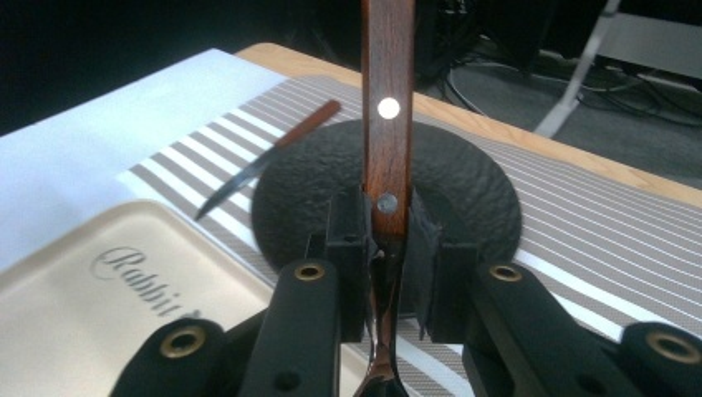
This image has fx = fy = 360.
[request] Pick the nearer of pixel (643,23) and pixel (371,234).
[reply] Going with pixel (371,234).
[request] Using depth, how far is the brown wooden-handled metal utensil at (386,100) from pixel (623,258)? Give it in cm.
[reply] It's about 27.5 cm.
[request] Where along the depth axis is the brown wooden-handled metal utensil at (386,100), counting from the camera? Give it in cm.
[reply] It's roughly 8.6 cm from the lens.
